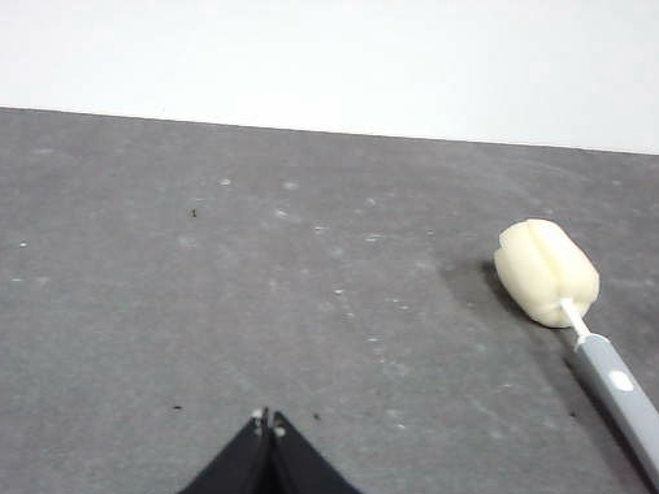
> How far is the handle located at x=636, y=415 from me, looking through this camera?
12.1 inches
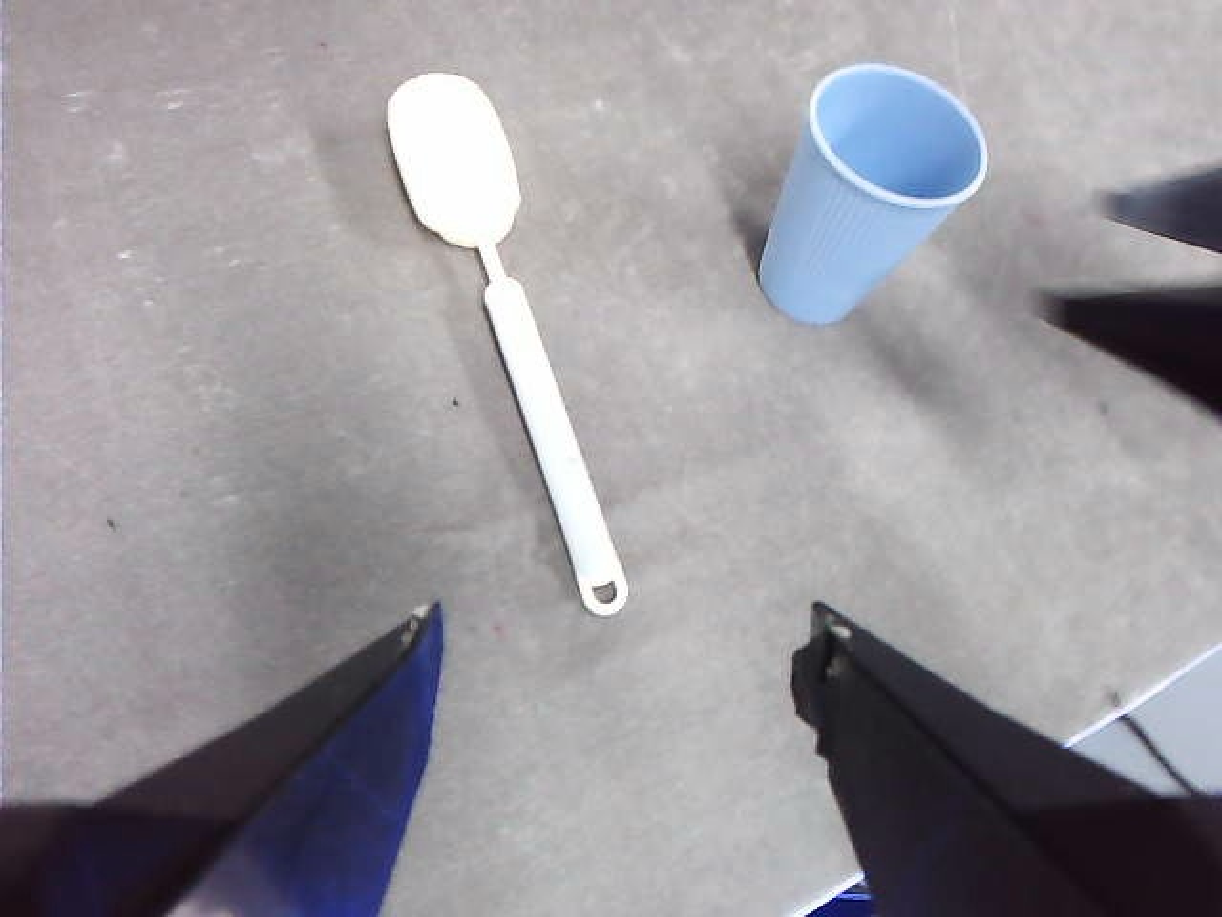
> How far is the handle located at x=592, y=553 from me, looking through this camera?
14.5 inches
